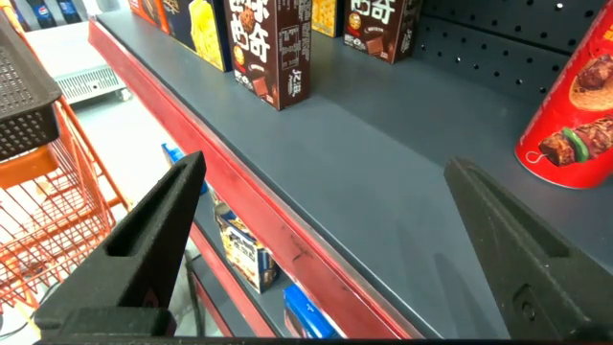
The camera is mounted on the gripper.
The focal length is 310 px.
whats closer to the camera the surface at 438,129 or the grey shelf board at 383,182
the grey shelf board at 383,182
depth check: the surface at 586,19 vs the surface at 176,225, which is farther
the surface at 586,19
Measure the surface at 586,19 to the grey shelf board at 383,182, straight line.
24 centimeters
Need depth of the surface at 323,330 from the camera.
45 centimeters
Could you check if the surface at 329,121 is closer to the camera than 20 centimeters?
no
Depth reading at the surface at 423,126?
33 centimeters
i need the depth for the surface at 282,19
28 centimeters
